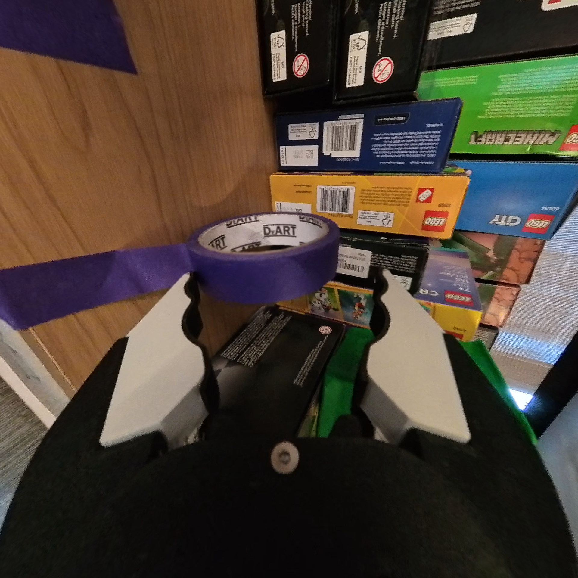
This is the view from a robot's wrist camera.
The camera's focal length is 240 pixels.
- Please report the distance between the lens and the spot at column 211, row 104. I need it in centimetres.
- 15.6 centimetres
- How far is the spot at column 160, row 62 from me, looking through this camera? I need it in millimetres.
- 124 millimetres
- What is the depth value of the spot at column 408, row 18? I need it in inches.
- 5.7 inches
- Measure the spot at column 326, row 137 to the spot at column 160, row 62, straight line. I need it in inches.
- 4.9 inches
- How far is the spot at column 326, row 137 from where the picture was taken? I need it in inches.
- 8.0 inches
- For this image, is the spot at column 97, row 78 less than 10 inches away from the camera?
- yes
